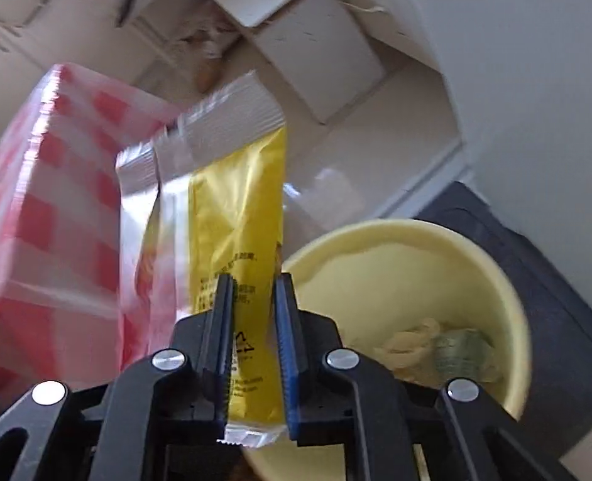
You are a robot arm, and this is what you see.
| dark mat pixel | (x=562, y=306) |
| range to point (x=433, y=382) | 0.36m. |
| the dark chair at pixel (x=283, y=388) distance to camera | Can't see any dark chair. |
